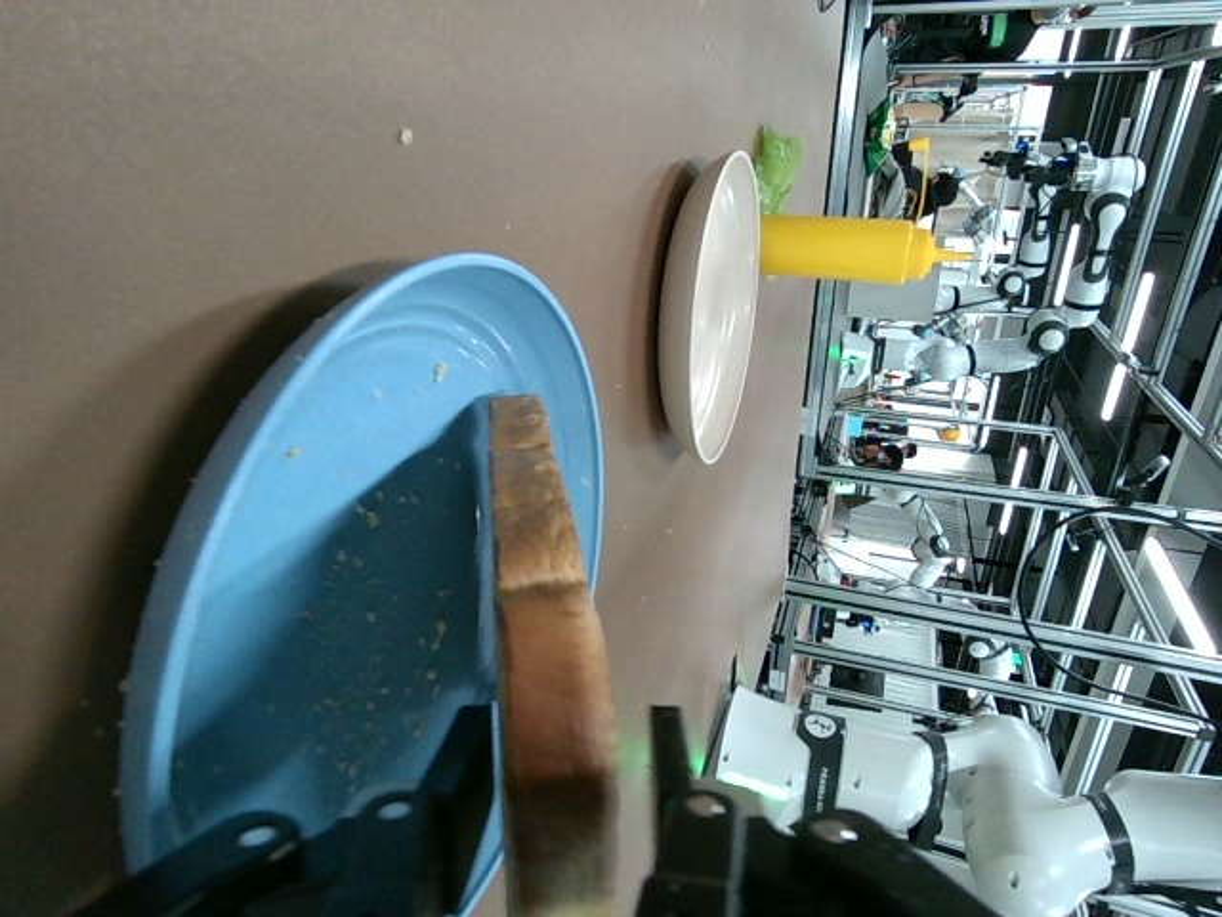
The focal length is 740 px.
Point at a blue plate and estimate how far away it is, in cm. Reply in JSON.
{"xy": [316, 640], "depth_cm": 17.9}
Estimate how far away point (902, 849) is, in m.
0.105
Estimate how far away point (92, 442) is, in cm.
12.7
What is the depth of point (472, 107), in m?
0.224
